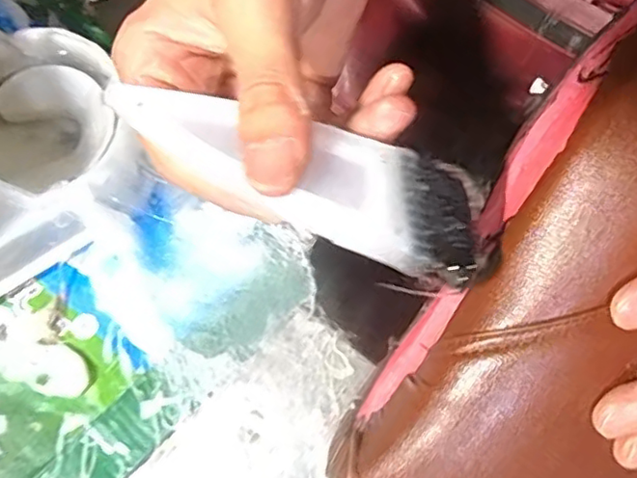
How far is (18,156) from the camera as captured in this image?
1.014 feet

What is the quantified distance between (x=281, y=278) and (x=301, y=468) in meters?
0.10

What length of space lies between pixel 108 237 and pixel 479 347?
0.19 meters

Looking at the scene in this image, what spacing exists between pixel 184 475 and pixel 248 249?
0.12 meters

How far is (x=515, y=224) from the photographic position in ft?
0.73

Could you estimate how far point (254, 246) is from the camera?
1.026 feet

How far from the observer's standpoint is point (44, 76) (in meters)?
0.30

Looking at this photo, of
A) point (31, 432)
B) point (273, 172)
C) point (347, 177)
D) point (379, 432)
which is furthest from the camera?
point (31, 432)

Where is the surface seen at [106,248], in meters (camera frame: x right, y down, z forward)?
(-0.108, 0.005, 0.313)

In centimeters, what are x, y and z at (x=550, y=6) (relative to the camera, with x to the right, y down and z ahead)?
(14.0, -14.0, 37.1)

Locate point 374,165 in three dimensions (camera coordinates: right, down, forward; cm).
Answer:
(2.0, -2.6, 21.4)

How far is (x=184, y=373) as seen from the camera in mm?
304

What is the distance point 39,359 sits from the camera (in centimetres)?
30.7

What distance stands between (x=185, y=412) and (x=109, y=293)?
0.238 feet

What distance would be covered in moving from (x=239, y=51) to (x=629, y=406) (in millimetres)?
178

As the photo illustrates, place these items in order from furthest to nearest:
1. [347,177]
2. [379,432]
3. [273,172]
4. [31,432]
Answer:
1. [31,432]
2. [379,432]
3. [347,177]
4. [273,172]

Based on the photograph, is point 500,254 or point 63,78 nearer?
point 500,254

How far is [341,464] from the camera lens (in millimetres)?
252

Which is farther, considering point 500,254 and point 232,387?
point 232,387

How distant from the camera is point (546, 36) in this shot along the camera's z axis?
375 millimetres

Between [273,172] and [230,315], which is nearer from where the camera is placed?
[273,172]

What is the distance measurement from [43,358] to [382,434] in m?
0.18

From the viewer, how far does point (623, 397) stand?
0.21 metres
